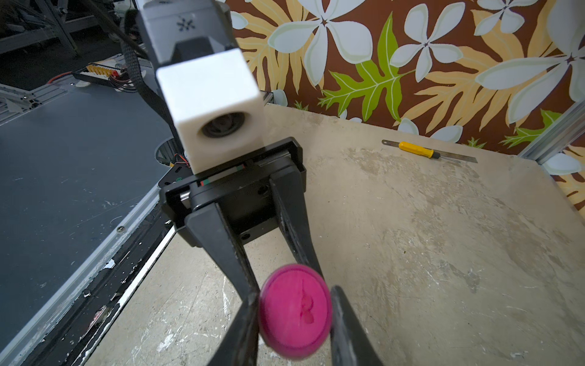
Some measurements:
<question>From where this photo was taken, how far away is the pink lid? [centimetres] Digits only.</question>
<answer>8.6</answer>
